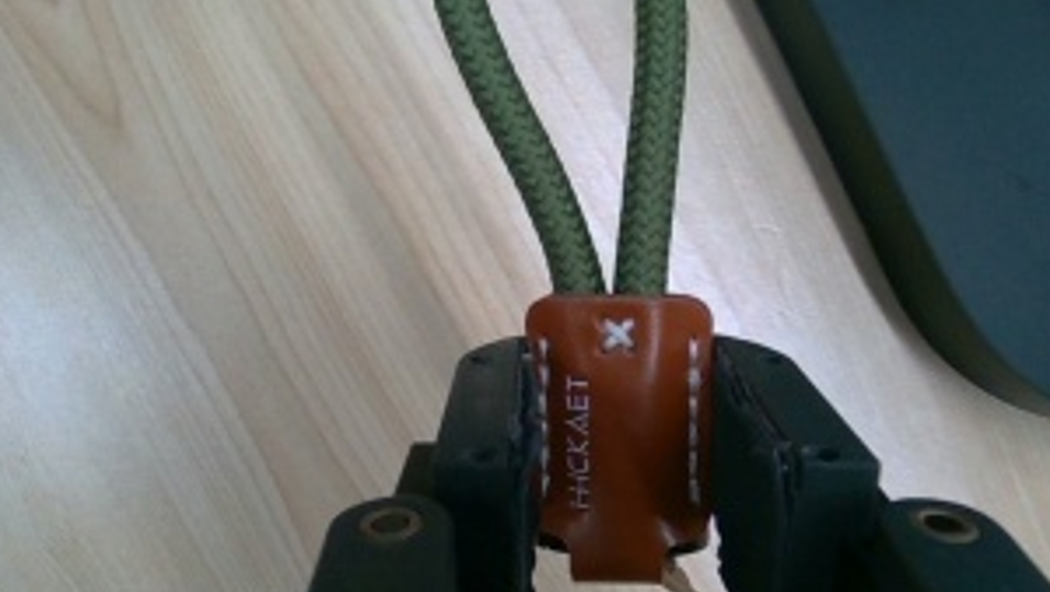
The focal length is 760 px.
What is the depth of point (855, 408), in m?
0.230
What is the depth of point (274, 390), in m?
0.222
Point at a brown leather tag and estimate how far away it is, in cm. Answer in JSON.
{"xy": [621, 348], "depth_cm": 9.0}
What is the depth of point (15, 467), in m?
0.219
